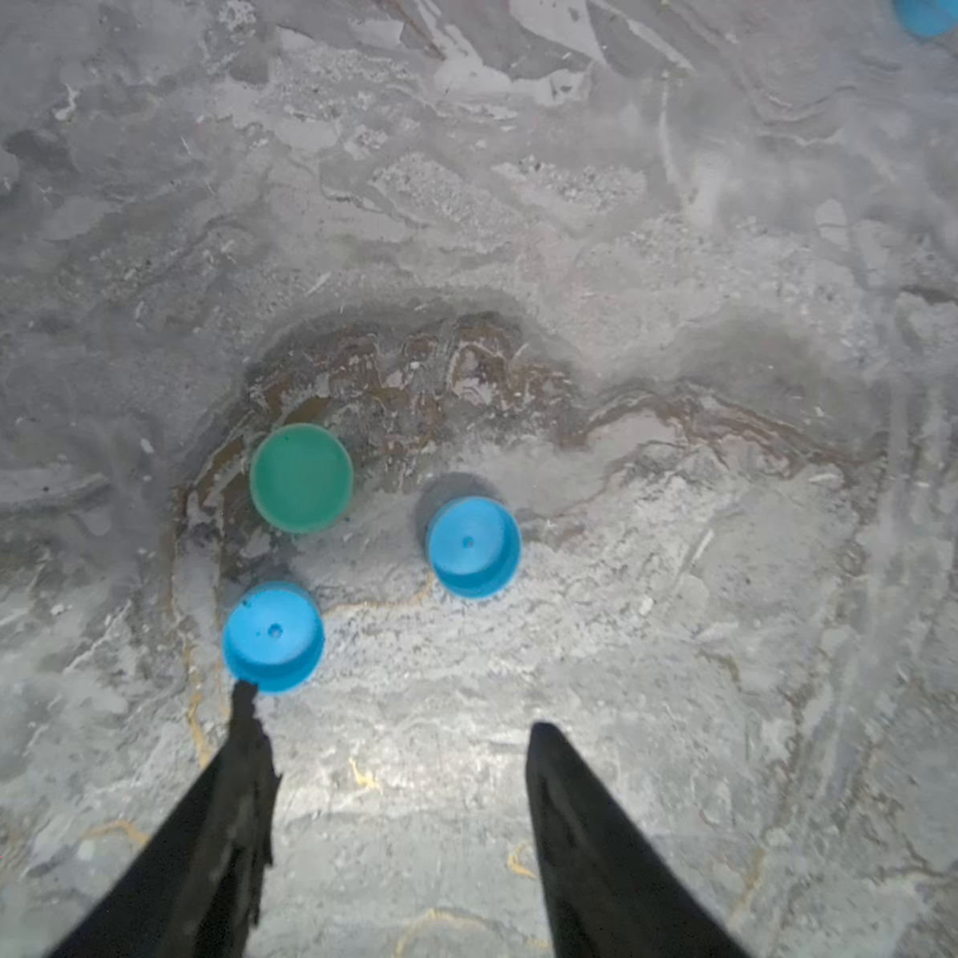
**Question:** How far laterally do the gripper fingers have to travel to be aligned with the teal round plastic cap located at 301,467?
A: left: 26 mm B: right: 26 mm
**Answer:** A

**Question:** How far in front of the tool tip does the blue cap located at 275,630 sit along the gripper's axis, ignoring sideways offset?
A: 101 mm B: 66 mm C: 43 mm D: 28 mm
**Answer:** C

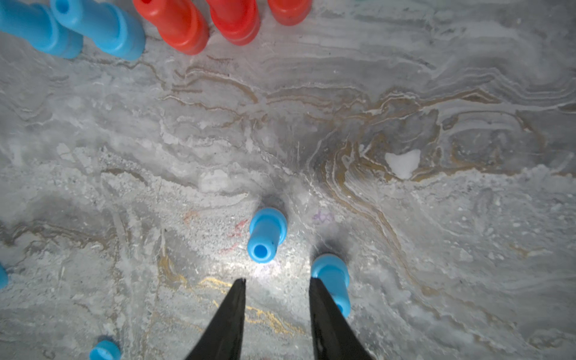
**Question:** How far laterally do the gripper fingers have to travel to be aligned with the red cap located at 235,15?
A: right: 24 mm B: left: 24 mm
**Answer:** B

**Question:** How far in front of the tool tip does the red cap located at 235,15 sit along the gripper's axis, ignoring sideways offset?
A: 66 mm B: 18 mm C: 34 mm D: 9 mm
**Answer:** A

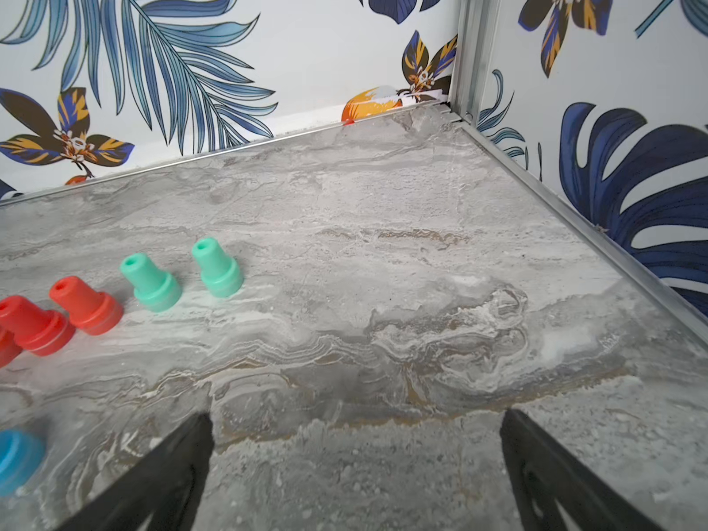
**Question:** How far laterally do the gripper fingers have to travel to be aligned with the green peg-shaped plastic stamp located at 221,270?
A: left: 100 mm B: right: 100 mm
**Answer:** A

**Question:** How far in front of the tool tip does the red cap located at 94,308 sit along the gripper's axis, ignoring sideways offset?
A: 104 mm B: 53 mm
**Answer:** A

